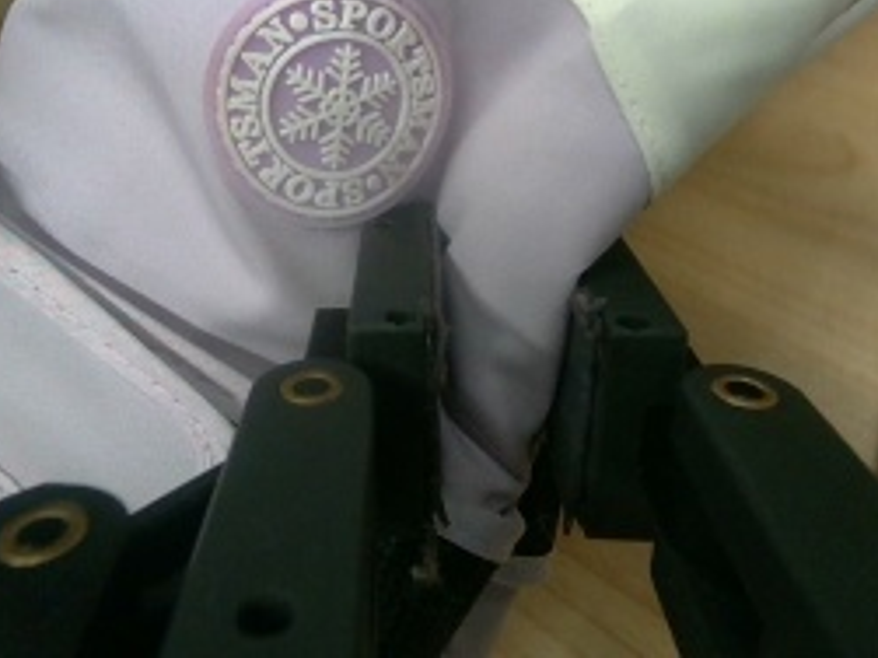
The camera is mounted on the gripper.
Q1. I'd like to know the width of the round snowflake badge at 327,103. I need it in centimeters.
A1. 2.6 cm.

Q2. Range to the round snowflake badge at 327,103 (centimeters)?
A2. 8.4 cm.

